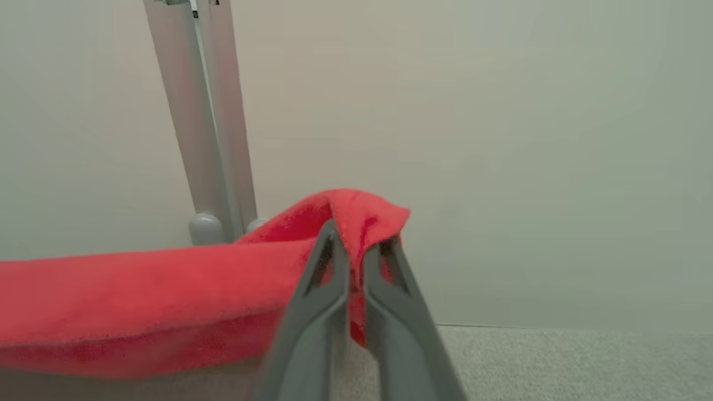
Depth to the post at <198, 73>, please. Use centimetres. roughly 41.3 cm
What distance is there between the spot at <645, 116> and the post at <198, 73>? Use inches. roughly 16.8 in
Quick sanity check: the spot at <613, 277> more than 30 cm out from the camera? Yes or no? yes
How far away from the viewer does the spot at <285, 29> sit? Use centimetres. roughly 38.4 cm
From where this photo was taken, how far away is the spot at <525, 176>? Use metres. roughly 0.458 m
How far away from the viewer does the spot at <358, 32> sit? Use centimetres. roughly 38.3 cm
